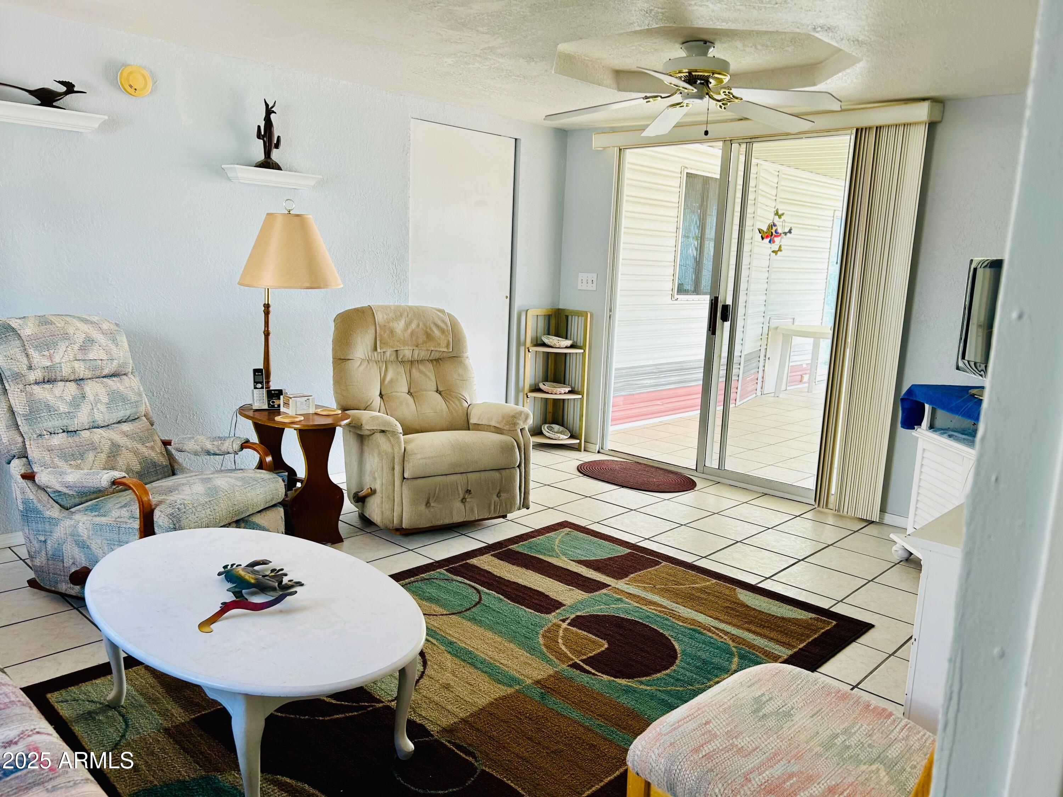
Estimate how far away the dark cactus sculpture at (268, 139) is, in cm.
382.2
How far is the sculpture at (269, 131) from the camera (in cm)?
382.2
